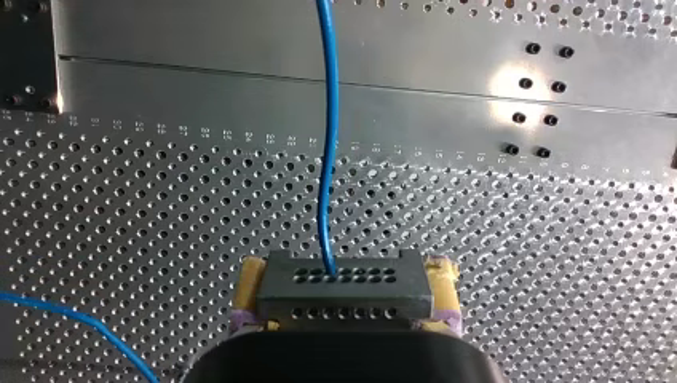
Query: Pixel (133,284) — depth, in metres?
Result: That's 0.491 m.
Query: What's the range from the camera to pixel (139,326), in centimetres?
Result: Close to 50.6 cm.
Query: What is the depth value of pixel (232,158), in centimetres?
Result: Approximately 45.3 cm.
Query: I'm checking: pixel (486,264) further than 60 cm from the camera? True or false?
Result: False
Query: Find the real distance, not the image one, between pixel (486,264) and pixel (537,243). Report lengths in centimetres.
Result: Roughly 5.4 cm.
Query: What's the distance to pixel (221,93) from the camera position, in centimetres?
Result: Pixel (221,93) sits about 43.5 cm away.
